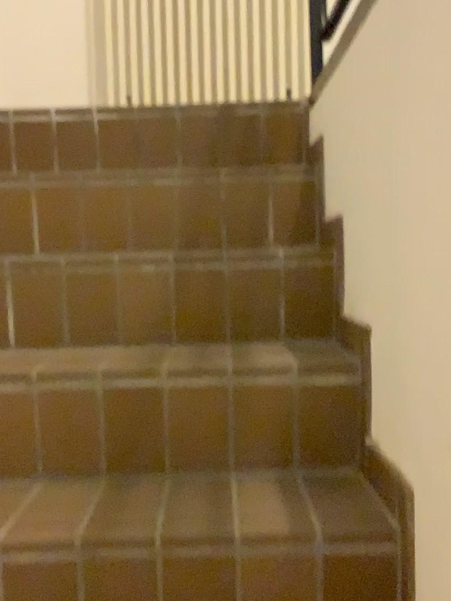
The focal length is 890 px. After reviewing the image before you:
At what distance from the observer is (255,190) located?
2003mm

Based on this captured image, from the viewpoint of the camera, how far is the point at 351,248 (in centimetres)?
155

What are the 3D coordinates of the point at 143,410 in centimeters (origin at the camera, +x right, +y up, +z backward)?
(-13, -18, -143)

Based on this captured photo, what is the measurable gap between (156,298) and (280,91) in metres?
1.75

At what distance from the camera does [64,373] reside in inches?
57.4

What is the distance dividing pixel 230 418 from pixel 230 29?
2210 millimetres

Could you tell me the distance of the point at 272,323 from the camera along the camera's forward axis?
1.72 meters

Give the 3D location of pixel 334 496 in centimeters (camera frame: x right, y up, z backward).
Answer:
(17, -30, -138)

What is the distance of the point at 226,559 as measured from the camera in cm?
117

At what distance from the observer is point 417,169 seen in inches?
42.0

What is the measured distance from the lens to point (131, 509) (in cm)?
131

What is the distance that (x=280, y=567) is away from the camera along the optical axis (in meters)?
1.17

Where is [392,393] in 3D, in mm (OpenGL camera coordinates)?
(228, -127, -1226)

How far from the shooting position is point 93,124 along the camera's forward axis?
2.32m

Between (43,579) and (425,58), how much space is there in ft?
2.67
